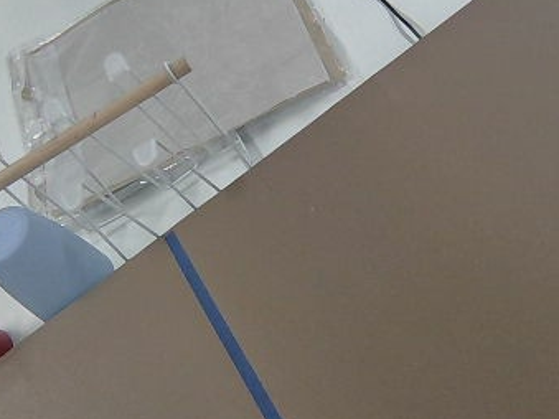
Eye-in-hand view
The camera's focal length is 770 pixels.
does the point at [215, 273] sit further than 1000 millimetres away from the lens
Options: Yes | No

No

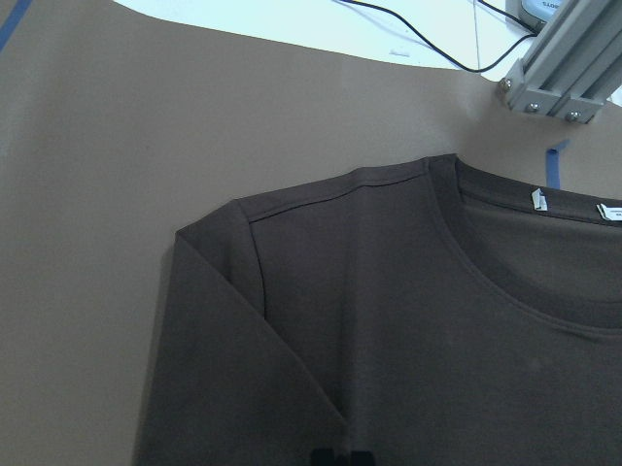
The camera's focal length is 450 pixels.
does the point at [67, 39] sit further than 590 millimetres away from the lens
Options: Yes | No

No

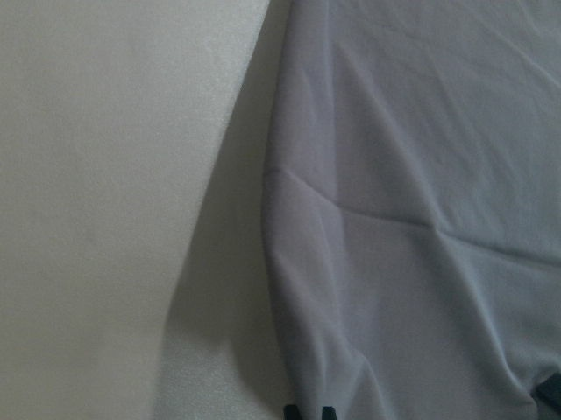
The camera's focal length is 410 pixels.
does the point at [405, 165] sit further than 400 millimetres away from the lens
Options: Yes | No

No

